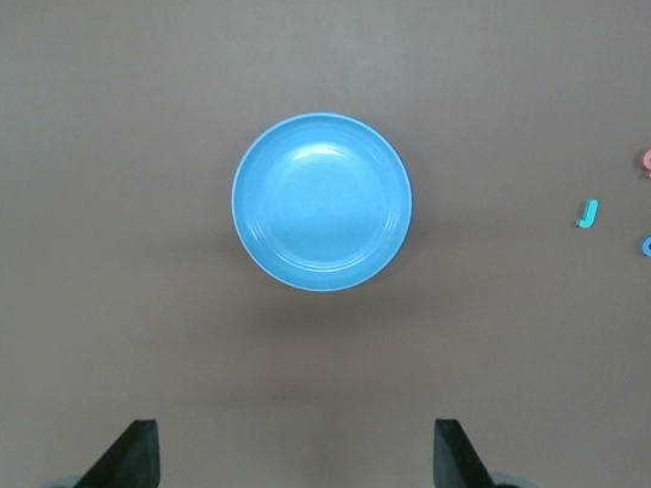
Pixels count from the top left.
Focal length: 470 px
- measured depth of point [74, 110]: 0.517 metres
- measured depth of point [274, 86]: 0.509 metres
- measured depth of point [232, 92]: 0.510 metres
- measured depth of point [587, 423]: 0.596 metres
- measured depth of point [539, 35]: 0.492 metres
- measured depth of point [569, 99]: 0.507 metres
